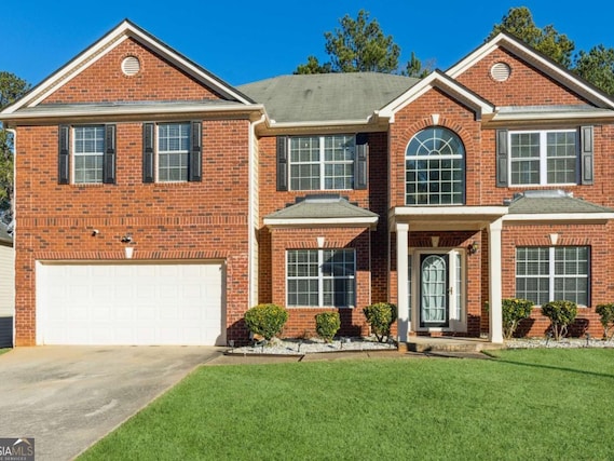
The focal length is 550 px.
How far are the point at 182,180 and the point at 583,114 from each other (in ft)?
33.1

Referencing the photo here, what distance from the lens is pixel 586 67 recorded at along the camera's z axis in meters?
29.3

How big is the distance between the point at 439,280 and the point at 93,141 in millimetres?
9303

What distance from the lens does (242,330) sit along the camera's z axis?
12800 mm

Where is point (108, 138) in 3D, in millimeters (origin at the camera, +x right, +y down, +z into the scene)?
(-4848, -2240, 13433)

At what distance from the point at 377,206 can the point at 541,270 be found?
434 cm

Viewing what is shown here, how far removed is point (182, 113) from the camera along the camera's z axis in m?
13.2

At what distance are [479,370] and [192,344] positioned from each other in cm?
691

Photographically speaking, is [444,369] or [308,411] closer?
[308,411]

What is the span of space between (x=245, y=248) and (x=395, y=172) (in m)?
4.04

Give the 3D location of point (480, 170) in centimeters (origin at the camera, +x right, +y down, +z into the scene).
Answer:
(415, -144, 1307)

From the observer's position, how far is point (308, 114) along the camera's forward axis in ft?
48.3

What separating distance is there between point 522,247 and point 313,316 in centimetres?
549

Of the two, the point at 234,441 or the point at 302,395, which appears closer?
the point at 234,441

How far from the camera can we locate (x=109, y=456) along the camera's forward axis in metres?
5.40

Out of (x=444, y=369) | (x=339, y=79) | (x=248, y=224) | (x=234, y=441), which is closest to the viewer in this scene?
(x=234, y=441)

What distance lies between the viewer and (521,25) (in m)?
28.1

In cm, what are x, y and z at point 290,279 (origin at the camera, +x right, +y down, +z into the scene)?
(-40, 121, 1368)

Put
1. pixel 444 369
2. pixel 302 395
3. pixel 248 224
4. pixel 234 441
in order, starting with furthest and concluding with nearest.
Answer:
1. pixel 248 224
2. pixel 444 369
3. pixel 302 395
4. pixel 234 441

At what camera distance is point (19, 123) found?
13.6 metres

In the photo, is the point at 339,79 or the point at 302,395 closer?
the point at 302,395

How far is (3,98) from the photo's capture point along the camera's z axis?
120ft

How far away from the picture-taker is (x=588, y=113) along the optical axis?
13.7 m
